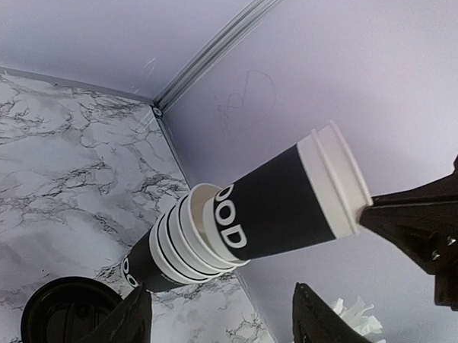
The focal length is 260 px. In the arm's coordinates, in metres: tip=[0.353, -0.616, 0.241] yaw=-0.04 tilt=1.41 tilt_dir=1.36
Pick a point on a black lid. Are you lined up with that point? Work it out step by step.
Black lid: at (65, 310)
Going straight down, the gripper lands at: (65, 339)
Error right in the picture ≈ -0.025 m
Error up in the picture ≈ 0.013 m
Picture right, in the arm's axes = (cos(yaw), sin(yaw)) = (cos(-0.04), sin(-0.04)) = (0.999, -0.040)
Picture up, in the arm's axes = (-sin(yaw), cos(yaw)) = (0.040, 0.999)
Move = error right * picture right + error up * picture up = -0.025 * (0.999, -0.040) + 0.013 * (0.040, 0.999) = (-0.024, 0.014) m
New position = tip + move = (0.353, -0.616) + (-0.024, 0.014) = (0.329, -0.602) m
Distance to move = sqrt((-0.024)^2 + 0.014^2) = 0.028 m
Lined up (within 0.02 m)? 0.028 >= 0.02, so no
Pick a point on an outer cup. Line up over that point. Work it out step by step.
Outer cup: at (203, 191)
Going straight down, the gripper lands at: (65, 339)
Error right in the picture ≈ 0.040 m
Error up in the picture ≈ 0.141 m
Picture right, in the arm's axes = (cos(yaw), sin(yaw)) = (cos(-0.04), sin(-0.04)) = (0.999, -0.040)
Picture up, in the arm's axes = (-sin(yaw), cos(yaw)) = (0.040, 0.999)
Move = error right * picture right + error up * picture up = 0.040 * (0.999, -0.040) + 0.141 * (0.040, 0.999) = (0.046, 0.139) m
New position = tip + move = (0.353, -0.616) + (0.046, 0.139) = (0.399, -0.477) m
Distance to move = sqrt(0.046^2 + 0.139^2) = 0.146 m
Lined up to begin with (within 0.02 m)? 0.146 >= 0.02, so no
